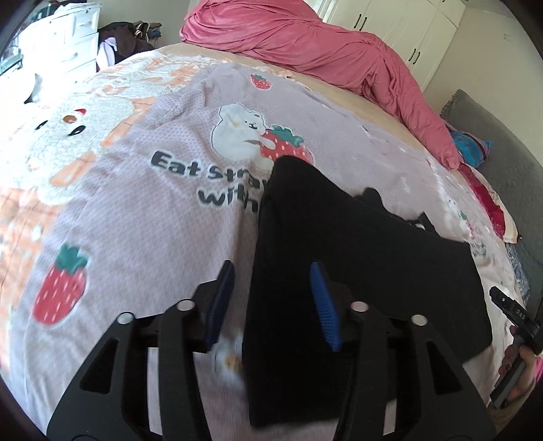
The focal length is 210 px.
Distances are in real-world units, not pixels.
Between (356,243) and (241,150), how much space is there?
0.541 feet

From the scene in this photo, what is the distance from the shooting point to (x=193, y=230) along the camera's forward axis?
0.164 m

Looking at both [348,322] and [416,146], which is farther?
[416,146]

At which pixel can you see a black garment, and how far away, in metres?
(357,251), 0.180 metres

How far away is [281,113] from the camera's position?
1.145ft

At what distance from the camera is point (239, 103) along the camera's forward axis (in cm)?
30.2

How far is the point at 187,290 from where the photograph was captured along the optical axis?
13.5 cm

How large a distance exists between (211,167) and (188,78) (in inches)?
13.84

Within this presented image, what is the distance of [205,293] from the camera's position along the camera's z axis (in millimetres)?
88

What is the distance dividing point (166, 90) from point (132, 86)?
3.61 inches

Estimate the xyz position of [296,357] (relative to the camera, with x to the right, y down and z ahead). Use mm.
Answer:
(16, 88, 112)

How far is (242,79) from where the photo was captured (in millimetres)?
387

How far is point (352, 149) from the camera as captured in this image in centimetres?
35.3

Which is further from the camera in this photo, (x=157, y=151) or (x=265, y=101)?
(x=265, y=101)

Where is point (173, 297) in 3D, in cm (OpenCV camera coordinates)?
(-6.9, 5.4, 12.9)

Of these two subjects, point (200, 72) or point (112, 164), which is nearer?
point (112, 164)

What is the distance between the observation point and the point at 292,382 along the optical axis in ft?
0.339

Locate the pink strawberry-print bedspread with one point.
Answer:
[135,217]

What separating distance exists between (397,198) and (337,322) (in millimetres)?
315
